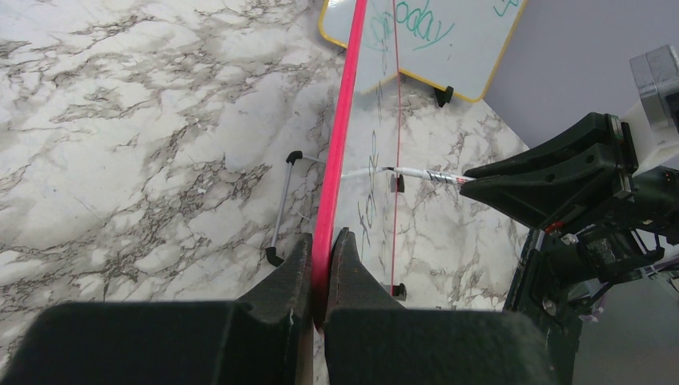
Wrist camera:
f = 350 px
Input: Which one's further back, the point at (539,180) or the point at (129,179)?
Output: The point at (129,179).
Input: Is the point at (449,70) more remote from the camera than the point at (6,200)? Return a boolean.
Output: True
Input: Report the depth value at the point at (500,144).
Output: 734 millimeters.
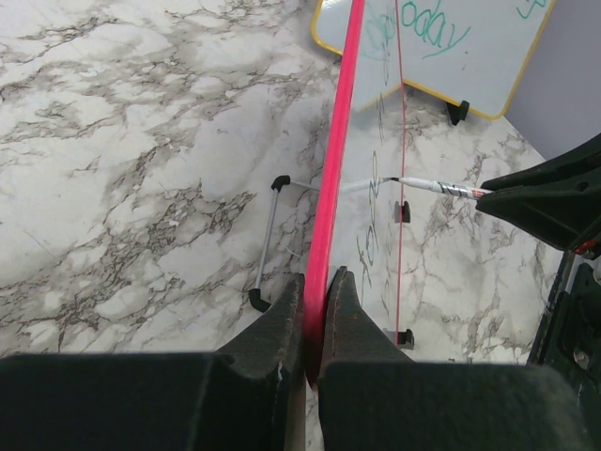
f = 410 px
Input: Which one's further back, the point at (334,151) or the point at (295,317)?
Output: The point at (334,151).
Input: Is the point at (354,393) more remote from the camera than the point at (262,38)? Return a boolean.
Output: False
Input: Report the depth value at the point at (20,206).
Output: 341 millimeters.
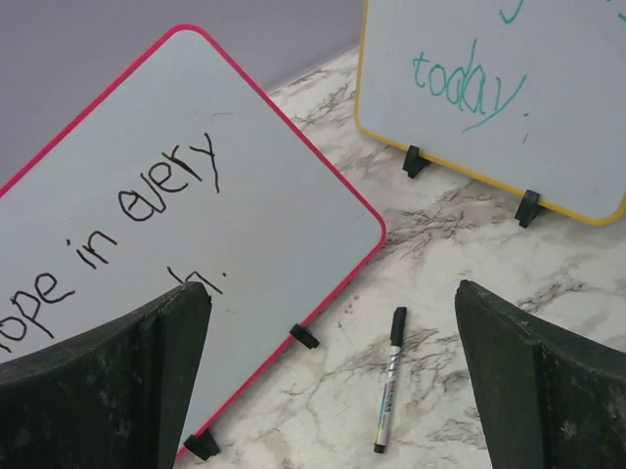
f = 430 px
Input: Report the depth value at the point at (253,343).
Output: 456 millimeters.
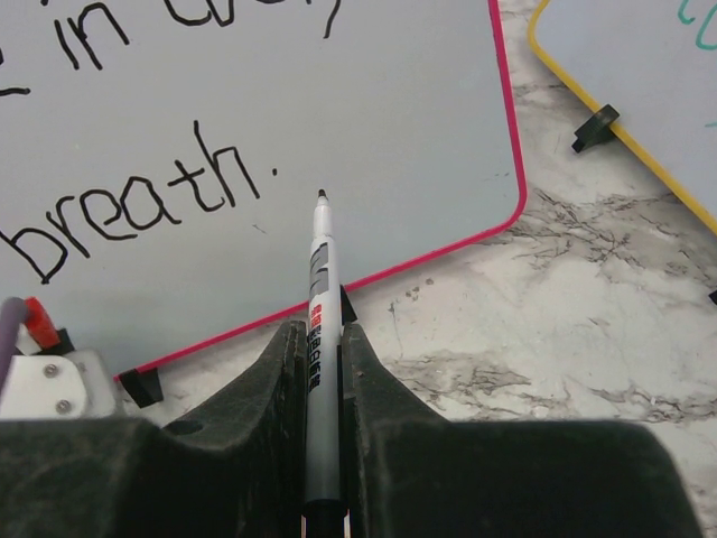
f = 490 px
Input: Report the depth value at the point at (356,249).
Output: 341 millimeters.
